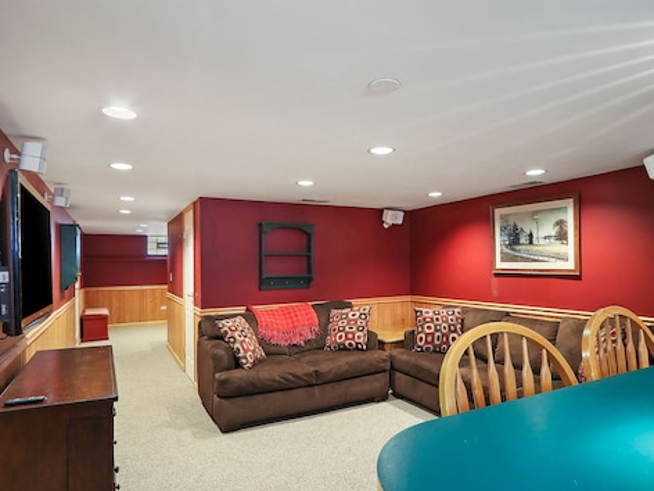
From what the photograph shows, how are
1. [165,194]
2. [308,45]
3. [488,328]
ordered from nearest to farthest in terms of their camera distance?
[488,328], [308,45], [165,194]

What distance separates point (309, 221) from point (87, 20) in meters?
4.21

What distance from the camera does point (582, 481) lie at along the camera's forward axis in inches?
25.9

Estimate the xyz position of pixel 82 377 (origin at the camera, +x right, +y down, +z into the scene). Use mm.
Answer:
(-1200, 653, 2279)

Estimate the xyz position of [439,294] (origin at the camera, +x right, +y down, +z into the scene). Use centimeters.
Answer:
(149, 64, 567)

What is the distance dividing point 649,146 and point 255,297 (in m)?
4.04

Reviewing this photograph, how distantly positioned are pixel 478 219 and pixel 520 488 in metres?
4.69

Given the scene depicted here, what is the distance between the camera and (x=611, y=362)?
1519 millimetres

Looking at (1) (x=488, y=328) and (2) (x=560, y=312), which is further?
(2) (x=560, y=312)

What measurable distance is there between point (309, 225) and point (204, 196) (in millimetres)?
1312

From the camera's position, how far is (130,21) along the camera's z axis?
1408mm

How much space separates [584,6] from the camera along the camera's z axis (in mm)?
1246

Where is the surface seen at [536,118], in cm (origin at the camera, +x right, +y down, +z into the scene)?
(112, -68, 226)

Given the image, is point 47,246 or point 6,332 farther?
point 47,246

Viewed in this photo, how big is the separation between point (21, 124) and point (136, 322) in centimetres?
922

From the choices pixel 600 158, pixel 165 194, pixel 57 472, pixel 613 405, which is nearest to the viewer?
pixel 613 405

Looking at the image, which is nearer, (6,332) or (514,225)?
(6,332)

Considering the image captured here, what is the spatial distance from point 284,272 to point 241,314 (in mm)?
847

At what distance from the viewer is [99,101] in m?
2.10

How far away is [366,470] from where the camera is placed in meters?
2.93

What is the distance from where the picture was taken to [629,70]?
166 cm

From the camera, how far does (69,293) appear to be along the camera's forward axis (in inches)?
260

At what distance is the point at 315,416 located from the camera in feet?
13.0
